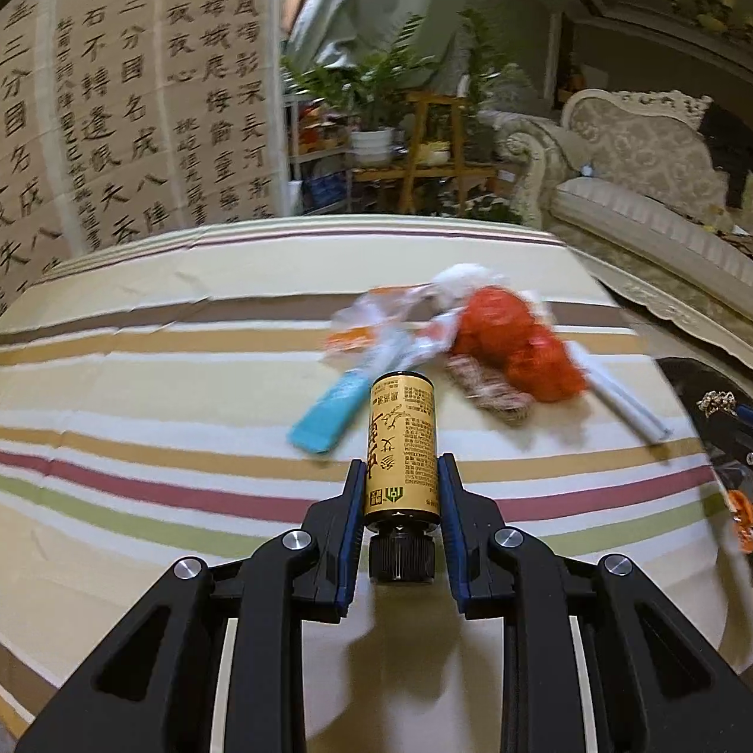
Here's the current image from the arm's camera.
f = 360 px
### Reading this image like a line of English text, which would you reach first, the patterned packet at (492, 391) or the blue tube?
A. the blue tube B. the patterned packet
A

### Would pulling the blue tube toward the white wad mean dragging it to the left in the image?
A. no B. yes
A

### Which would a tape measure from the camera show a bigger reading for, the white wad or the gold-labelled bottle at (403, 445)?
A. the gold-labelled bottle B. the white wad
B

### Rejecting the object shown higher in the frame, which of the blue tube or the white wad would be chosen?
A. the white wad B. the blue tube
B

